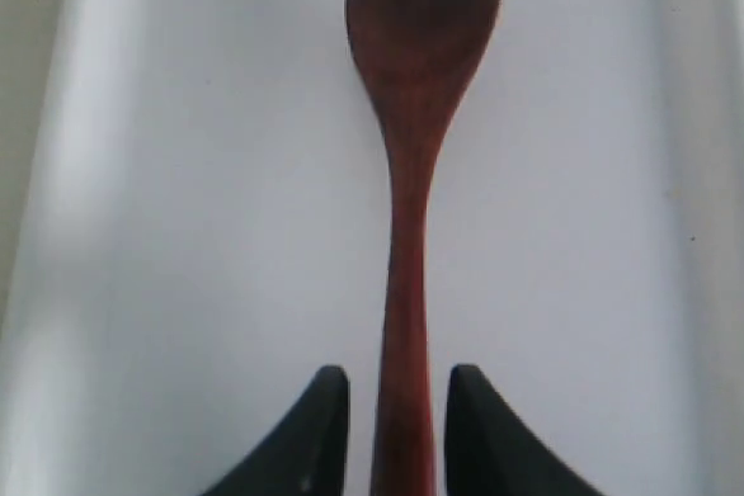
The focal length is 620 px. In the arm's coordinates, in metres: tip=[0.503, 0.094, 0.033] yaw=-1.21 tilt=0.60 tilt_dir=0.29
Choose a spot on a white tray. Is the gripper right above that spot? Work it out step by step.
White tray: at (201, 263)
Spot straight below the gripper: (390, 405)
Gap right in the picture: about -0.050 m
Gap up in the picture: about 0.035 m
Picture right, in the arm's axes = (cos(yaw), sin(yaw)) = (cos(-1.21), sin(-1.21)) = (0.353, -0.936)
Picture up, in the arm's axes = (-sin(yaw), cos(yaw)) = (0.936, 0.353)
Move = gap right * picture right + gap up * picture up = -0.050 * (0.353, -0.936) + 0.035 * (0.936, 0.353) = (0.015, 0.059) m
New position = tip + move = (0.503, 0.094) + (0.015, 0.059) = (0.518, 0.153) m
Distance to move = sqrt(0.015^2 + 0.059^2) = 0.061 m
Lined up (within 0.02 m)? 0.061 >= 0.02, so no
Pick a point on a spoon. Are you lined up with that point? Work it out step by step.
Spoon: at (419, 19)
Spot straight below the gripper: (390, 405)
Gap right in the picture: about 0.005 m
Gap up in the picture: about 0.098 m
Picture right, in the arm's axes = (cos(yaw), sin(yaw)) = (cos(-1.21), sin(-1.21)) = (0.353, -0.936)
Picture up, in the arm's axes = (-sin(yaw), cos(yaw)) = (0.936, 0.353)
Move = gap right * picture right + gap up * picture up = 0.005 * (0.353, -0.936) + 0.098 * (0.936, 0.353) = (0.093, 0.030) m
New position = tip + move = (0.503, 0.094) + (0.093, 0.030) = (0.596, 0.124) m
Distance to move = sqrt(0.093^2 + 0.030^2) = 0.098 m
Lined up (within 0.02 m)? 0.098 >= 0.02, so no
